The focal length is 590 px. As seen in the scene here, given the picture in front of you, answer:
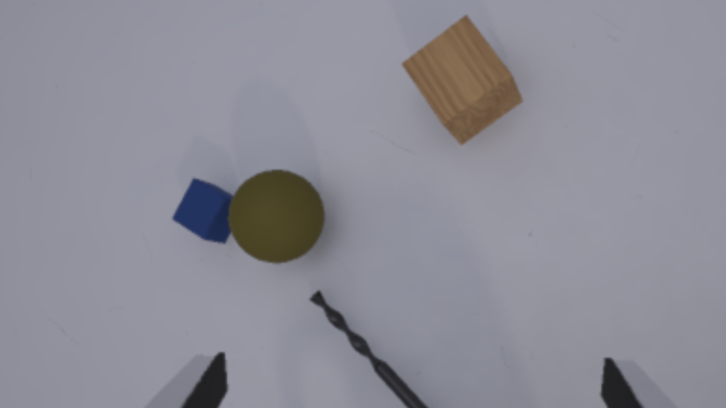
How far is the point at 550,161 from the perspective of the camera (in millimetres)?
252

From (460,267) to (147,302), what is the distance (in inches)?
6.67

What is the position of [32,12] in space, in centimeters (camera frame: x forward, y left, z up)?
(39.9, 20.9, 12.3)

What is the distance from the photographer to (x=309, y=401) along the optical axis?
278 mm

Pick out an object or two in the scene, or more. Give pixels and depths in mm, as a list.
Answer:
- block (464, 81): 238 mm
- ball (276, 217): 255 mm

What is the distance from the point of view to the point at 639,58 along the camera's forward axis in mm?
244

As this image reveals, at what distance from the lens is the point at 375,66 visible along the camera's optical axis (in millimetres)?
294

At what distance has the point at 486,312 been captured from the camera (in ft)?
0.827

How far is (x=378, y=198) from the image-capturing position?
0.923ft

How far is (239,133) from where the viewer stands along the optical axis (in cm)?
32.0

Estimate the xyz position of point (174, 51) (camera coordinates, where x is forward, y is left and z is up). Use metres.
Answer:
(0.347, 0.106, 0.087)

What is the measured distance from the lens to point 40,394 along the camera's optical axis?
34.1cm
